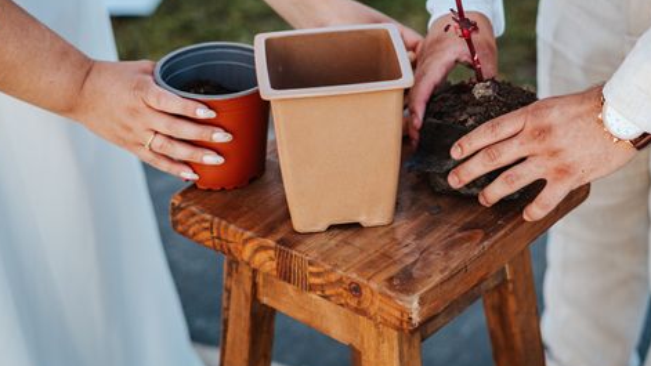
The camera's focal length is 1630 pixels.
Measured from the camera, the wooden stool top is 1.42 m away.
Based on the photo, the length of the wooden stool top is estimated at 0.36 m.
